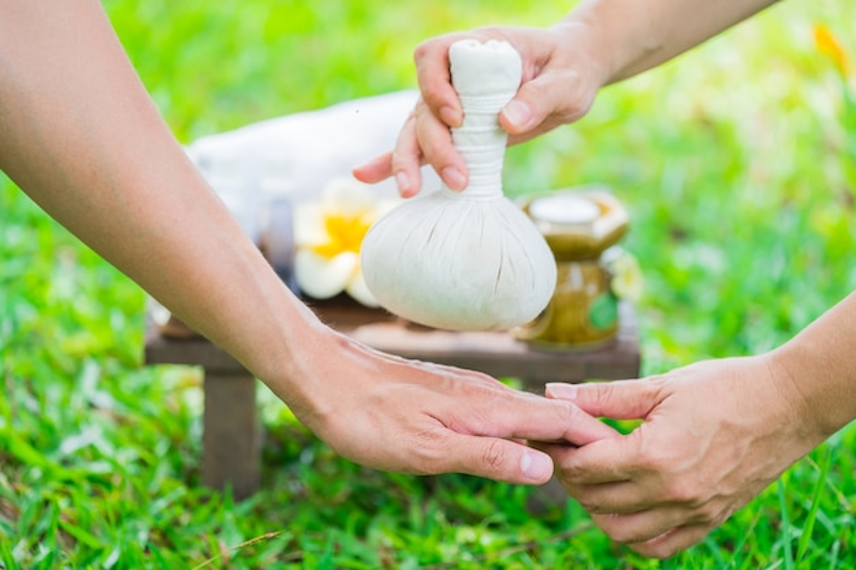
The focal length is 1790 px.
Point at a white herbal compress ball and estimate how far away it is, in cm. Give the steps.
Position in the image: (465, 226)
Edges: (449, 327), (492, 43)
Apparent size = √((492 − 449)² + (327 − 43)²) = 287 px
True size ≈ 17.4 cm
Distance = focal length × true size ÷ apparent size = 1790 × 17.4 ÷ 287 = 108.5 cm
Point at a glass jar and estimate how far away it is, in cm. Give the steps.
Position in the image: (577, 268)
Edges: (573, 347), (581, 189)
Apparent size = √((581 − 573)² + (347 − 189)²) = 158 px
True size ≈ 12.1 cm
Distance = focal length × true size ÷ apparent size = 1790 × 12.1 ÷ 158 = 137.1 cm
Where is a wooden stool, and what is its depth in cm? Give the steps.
Position in the image: (383, 335)
Edges: (149, 364), (637, 335)
Apparent size = √((637 − 149)² + (364 − 335)²) = 489 px
True size ≈ 37.1 cm
Distance = focal length × true size ÷ apparent size = 1790 × 37.1 ÷ 489 = 135.8 cm
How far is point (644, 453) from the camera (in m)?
1.165
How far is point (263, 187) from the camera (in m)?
1.458
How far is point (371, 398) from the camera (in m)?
1.145
